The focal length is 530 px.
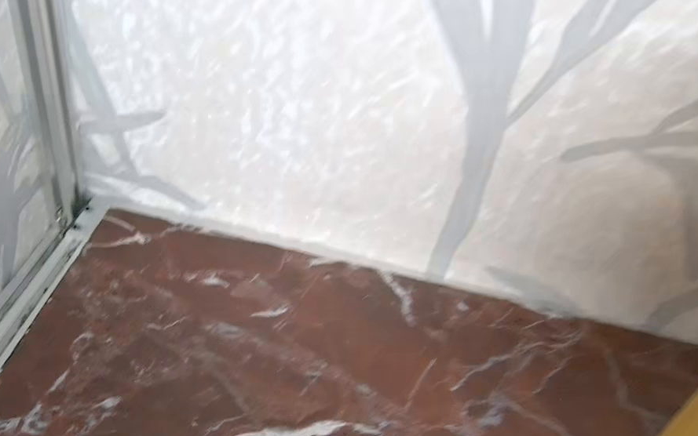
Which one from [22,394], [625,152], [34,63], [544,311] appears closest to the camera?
[22,394]

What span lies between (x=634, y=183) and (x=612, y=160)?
0.029 metres

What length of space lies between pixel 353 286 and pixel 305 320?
6.4cm

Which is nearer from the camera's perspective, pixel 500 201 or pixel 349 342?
pixel 349 342

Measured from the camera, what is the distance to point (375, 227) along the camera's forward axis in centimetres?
53.3

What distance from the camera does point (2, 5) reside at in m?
0.389

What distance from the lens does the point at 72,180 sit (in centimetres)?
50.6

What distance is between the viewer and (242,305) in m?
0.443

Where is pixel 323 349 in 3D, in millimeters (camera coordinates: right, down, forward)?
(-23, 101, 429)

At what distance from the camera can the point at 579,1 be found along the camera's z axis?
0.420 meters

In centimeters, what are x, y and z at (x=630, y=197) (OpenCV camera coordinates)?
(22.4, -1.3, 50.0)

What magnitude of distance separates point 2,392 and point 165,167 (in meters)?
0.253

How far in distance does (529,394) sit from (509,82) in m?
0.229

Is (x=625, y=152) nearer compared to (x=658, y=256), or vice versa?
(x=625, y=152)

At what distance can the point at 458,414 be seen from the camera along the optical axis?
16.32 inches

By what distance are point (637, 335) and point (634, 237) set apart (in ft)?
0.272

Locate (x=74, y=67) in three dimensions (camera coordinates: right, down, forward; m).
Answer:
(-0.254, -0.131, 0.456)

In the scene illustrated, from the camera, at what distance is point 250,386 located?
0.386 metres

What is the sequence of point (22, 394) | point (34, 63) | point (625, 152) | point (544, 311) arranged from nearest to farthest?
point (22, 394) < point (34, 63) < point (625, 152) < point (544, 311)

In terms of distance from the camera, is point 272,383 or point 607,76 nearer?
point 272,383

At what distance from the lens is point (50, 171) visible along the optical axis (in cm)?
48.8

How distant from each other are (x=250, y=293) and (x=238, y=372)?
0.265 ft

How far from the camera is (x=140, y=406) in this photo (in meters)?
0.348
